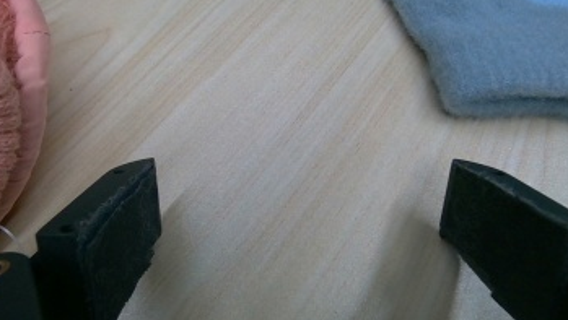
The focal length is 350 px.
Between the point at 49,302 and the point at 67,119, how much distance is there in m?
0.079

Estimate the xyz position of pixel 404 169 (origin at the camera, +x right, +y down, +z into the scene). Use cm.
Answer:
(3.9, 0.3, 11.7)

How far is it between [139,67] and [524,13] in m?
0.143

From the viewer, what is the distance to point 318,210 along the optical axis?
0.110 m

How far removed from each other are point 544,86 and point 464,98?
0.080 feet

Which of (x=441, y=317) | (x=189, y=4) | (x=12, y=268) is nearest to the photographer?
(x=12, y=268)

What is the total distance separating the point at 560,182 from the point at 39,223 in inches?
6.47

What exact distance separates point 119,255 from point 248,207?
1.80 inches

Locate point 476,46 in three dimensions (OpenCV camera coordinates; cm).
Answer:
(6.5, -3.9, 12.1)

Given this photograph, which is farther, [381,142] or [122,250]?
[381,142]

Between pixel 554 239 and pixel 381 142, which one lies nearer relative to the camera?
pixel 554 239

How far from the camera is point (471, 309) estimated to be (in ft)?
0.324

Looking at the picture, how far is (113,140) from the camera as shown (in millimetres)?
117

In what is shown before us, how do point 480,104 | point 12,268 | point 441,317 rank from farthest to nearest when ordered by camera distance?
point 480,104 > point 441,317 > point 12,268

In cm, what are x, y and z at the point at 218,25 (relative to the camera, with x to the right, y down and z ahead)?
(-2.7, -5.5, 14.3)

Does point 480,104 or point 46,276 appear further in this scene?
point 480,104

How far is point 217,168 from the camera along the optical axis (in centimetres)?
11.4

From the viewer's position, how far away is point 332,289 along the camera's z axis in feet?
0.326

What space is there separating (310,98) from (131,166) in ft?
0.224

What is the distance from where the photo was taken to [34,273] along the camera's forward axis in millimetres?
59

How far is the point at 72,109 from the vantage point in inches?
4.79

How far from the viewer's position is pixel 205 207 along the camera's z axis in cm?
10.8

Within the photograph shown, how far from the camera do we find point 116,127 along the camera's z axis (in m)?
0.119
